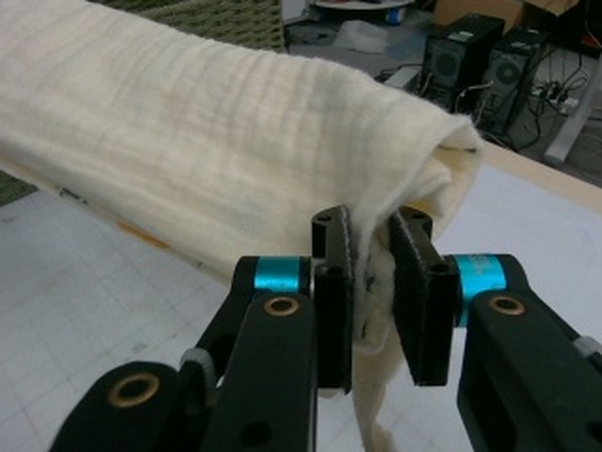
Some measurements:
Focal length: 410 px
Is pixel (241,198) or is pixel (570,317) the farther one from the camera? Pixel (570,317)
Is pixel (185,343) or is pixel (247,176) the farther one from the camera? Pixel (185,343)
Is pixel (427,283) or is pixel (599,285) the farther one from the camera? Pixel (599,285)
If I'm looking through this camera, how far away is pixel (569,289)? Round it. About 0.28m
